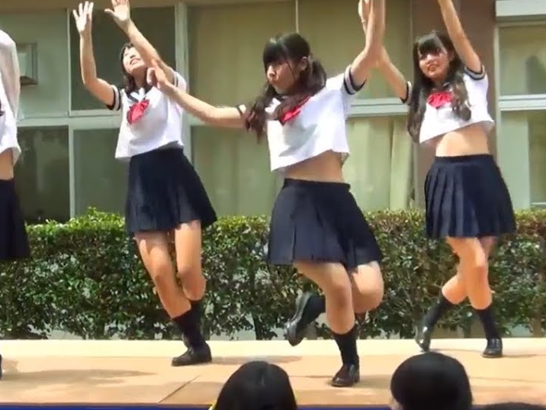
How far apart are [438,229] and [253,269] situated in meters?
1.36

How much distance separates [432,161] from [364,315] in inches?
38.0

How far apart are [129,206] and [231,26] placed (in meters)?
1.27

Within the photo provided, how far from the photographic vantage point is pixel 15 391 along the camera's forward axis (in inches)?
121

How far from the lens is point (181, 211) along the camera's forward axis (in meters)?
3.60

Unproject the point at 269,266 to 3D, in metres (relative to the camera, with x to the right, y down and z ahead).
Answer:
(-0.02, 0.33, 4.66)

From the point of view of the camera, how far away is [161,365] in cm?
359

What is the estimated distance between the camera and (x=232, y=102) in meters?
4.33

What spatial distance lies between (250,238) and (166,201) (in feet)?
3.70

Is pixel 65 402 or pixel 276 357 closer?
pixel 65 402

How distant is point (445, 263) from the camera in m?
4.65

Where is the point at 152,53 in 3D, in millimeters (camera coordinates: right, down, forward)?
(-485, -606, 3412)

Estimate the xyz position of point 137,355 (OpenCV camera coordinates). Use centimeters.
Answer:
(-61, 68, 384)

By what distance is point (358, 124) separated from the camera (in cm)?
450

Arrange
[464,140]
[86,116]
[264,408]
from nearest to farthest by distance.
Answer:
[264,408] → [464,140] → [86,116]

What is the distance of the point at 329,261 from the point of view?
3.16 m

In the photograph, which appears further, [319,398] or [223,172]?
[223,172]

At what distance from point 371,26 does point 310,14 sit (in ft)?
4.16

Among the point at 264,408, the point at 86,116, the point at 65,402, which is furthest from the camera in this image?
the point at 86,116

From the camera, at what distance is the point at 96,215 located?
14.9 feet

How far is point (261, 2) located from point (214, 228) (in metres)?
1.22

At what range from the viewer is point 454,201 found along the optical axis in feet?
11.7

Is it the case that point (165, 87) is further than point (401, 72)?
No
